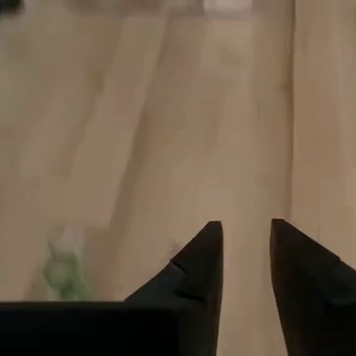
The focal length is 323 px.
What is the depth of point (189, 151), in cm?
28.0
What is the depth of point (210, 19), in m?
0.359
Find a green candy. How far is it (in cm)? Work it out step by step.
Position in the image: (67, 267)
Edges: (43, 267), (83, 262)
Apparent span = sqrt((83 - 43)^2 + (267 - 262)^2) = 40 px
True span ≈ 2.9 cm
Depth = focal length * true span / apparent span = 323 * 2.9 / 40 = 23.4 cm
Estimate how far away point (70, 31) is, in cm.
35.9
